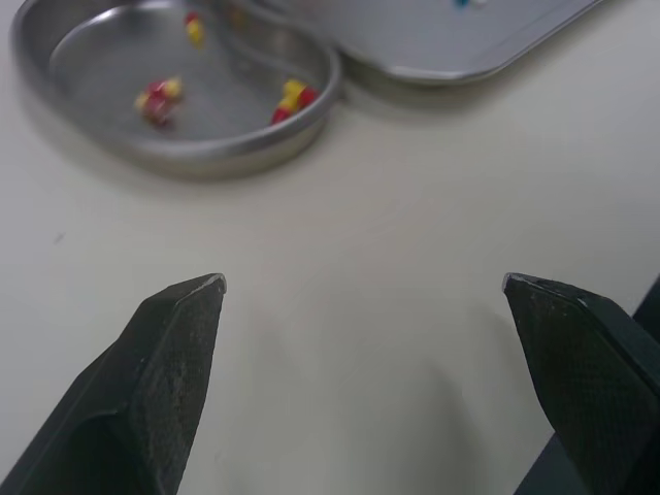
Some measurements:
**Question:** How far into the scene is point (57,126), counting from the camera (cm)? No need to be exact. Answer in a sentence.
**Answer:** In this image, the depth of point (57,126) is roughly 18 centimeters.

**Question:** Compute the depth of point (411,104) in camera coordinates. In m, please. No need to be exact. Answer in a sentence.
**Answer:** Relative to the camera, point (411,104) sits at a depth of 0.20 meters.

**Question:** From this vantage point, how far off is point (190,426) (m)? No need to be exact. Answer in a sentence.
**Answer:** From the lens, point (190,426) is about 0.08 meters away.

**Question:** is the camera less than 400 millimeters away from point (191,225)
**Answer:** Yes.

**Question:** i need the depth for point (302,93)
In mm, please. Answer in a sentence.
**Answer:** From where the picture was taken, point (302,93) is about 182 millimeters away.

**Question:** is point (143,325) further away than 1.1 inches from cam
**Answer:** Yes.

